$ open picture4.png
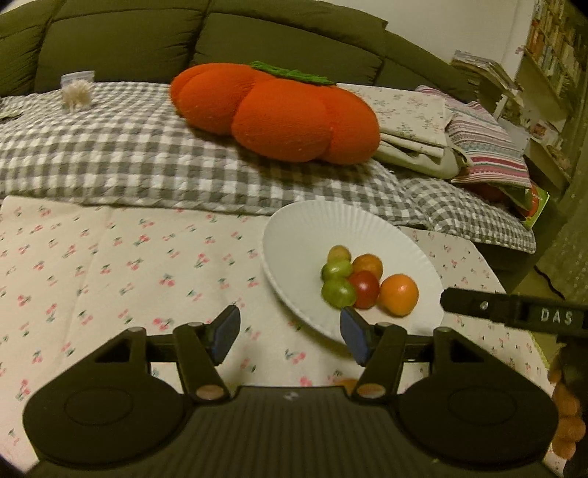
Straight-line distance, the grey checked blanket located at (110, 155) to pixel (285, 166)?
9.7in
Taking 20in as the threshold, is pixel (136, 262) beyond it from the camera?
no
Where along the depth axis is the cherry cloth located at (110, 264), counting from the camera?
9.2in
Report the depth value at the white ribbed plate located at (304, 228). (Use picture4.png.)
12.8in
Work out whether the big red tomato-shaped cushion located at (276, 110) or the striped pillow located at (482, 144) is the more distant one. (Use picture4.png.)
the striped pillow
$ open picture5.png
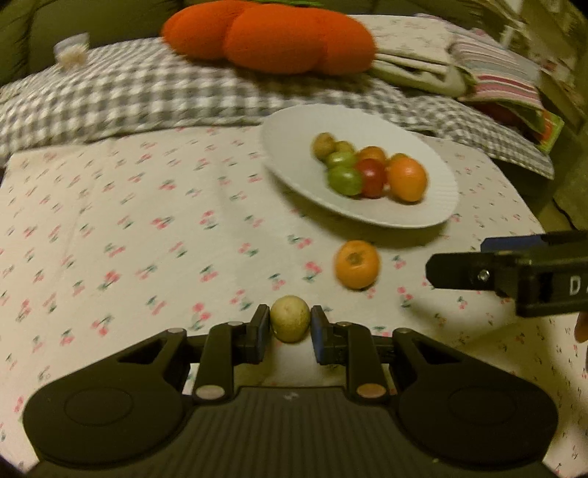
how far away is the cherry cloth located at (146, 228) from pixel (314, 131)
8.4in
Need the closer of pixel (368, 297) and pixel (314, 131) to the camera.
pixel (368, 297)
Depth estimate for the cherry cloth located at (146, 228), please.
8.1in
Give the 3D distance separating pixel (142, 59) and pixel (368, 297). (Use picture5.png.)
18.5in
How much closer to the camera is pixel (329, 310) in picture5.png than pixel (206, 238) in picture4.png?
4.3in
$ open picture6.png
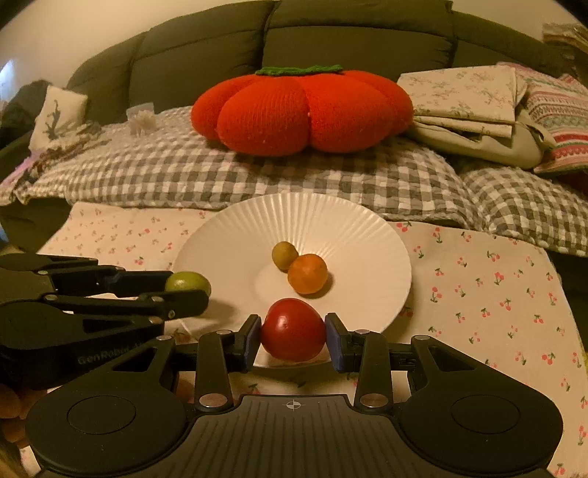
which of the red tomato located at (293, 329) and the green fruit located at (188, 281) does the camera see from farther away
the green fruit
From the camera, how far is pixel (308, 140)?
13.2in
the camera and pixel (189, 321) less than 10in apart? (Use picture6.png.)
yes
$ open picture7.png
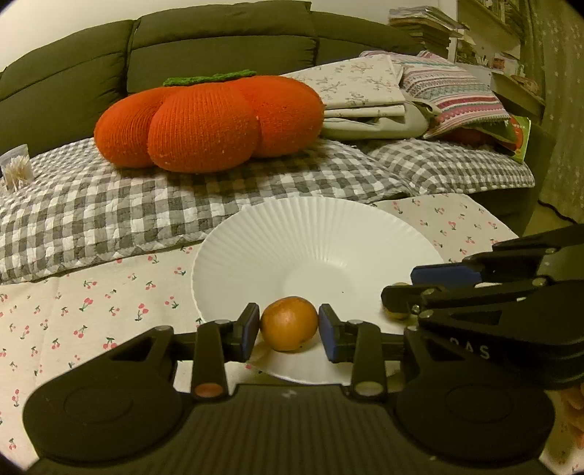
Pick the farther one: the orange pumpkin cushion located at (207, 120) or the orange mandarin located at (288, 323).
the orange pumpkin cushion
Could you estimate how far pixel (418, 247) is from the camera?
9.6in
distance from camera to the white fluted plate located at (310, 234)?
11.2in
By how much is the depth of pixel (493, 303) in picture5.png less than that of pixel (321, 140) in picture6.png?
4.7in
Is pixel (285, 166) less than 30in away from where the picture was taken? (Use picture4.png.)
yes
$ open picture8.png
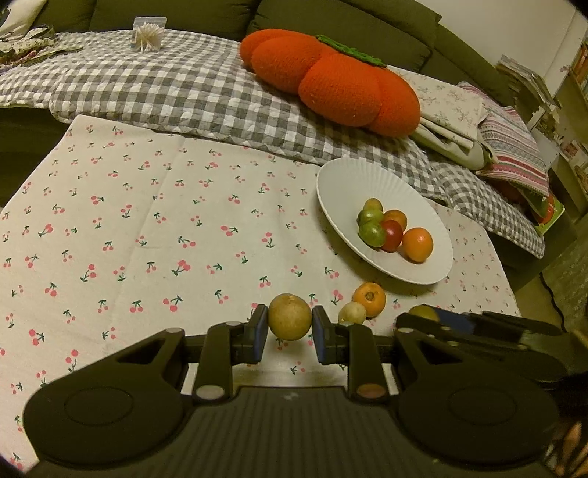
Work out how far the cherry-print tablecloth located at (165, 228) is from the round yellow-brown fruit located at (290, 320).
6.9in
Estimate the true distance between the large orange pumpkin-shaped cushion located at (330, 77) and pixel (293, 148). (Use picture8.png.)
4.9in
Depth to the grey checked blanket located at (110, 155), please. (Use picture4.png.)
11.1in
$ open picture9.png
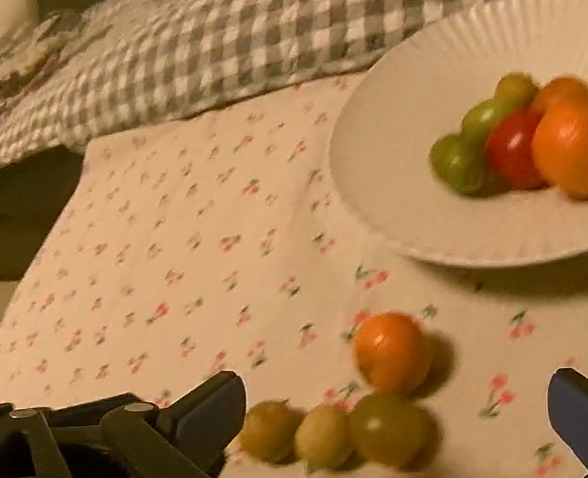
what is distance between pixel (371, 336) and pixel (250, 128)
10.6in
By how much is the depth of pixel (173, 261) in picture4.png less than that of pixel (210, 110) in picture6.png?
3.4in
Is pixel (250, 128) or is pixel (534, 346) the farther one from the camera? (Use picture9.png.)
pixel (250, 128)
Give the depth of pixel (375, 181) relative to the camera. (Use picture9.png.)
10.8in
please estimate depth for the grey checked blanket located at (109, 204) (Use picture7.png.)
10.5in
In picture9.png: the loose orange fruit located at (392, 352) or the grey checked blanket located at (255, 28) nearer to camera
the loose orange fruit
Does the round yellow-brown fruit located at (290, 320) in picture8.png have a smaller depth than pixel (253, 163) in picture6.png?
yes
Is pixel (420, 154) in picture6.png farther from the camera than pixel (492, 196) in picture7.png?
no
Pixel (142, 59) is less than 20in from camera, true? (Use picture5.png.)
yes
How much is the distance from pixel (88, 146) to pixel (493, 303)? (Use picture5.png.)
19.5in
